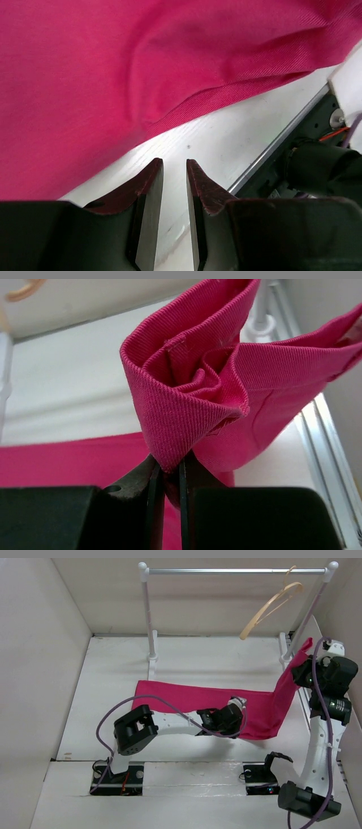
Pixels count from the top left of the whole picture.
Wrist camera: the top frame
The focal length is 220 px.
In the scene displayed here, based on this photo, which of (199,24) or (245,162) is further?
(245,162)

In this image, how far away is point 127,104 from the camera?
0.182m

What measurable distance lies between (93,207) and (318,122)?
0.993 ft

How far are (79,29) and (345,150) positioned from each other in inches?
10.29

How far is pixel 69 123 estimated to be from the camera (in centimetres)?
16.5

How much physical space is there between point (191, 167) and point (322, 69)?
262 mm

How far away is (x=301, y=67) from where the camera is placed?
0.229m

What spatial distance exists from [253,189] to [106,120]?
7.12 inches

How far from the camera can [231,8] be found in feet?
0.638

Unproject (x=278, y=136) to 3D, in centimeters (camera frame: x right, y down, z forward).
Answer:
(11.7, -0.3, 26.9)

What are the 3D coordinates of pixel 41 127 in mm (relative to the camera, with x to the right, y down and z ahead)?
(-101, -8, 157)

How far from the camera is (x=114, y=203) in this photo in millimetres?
73

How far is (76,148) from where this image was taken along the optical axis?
0.168 metres

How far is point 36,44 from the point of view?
0.482 feet

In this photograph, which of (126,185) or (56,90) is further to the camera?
(56,90)

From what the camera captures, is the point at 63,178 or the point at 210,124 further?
the point at 210,124

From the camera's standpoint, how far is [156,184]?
0.388ft
